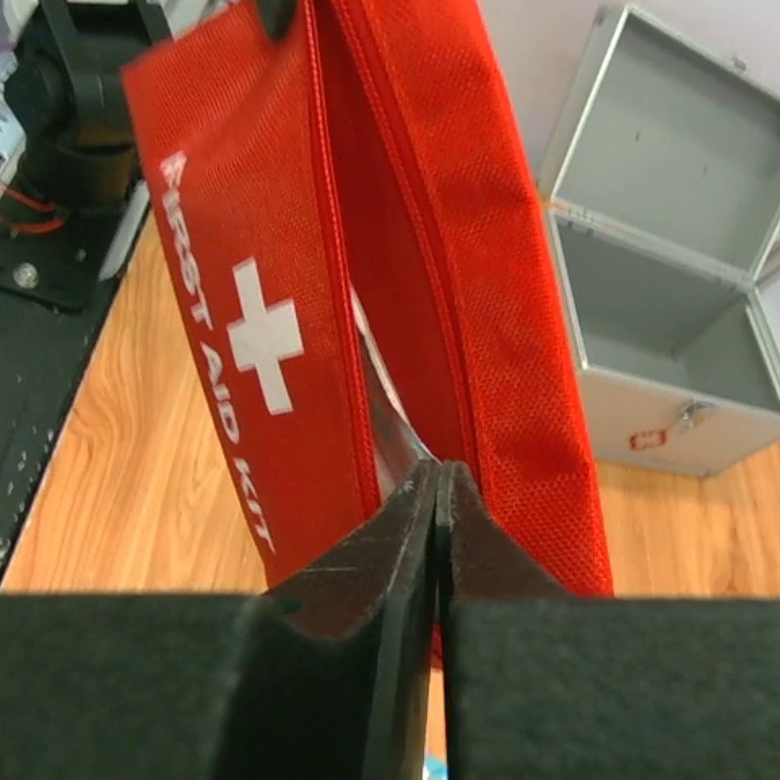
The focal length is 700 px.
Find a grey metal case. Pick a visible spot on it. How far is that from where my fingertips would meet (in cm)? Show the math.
Where the fingertips would meet: at (440, 477), depth ≈ 14.9 cm
Grey metal case: at (683, 147), depth ≈ 63.7 cm
Forward = object depth - fingertip depth = 63.7 - 14.9 = 48.8 cm
Right of the fingertips ≈ 20.3 cm
Down from the fingertips ≈ -23.8 cm
Distance = sqrt(forward^2 + right^2 + down^2) = sqrt(48.8^2 + 20.3^2 + (-23.8)^2) = 58.0 cm
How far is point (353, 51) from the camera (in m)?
0.15
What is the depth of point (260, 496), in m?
0.17
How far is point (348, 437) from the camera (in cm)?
14.8
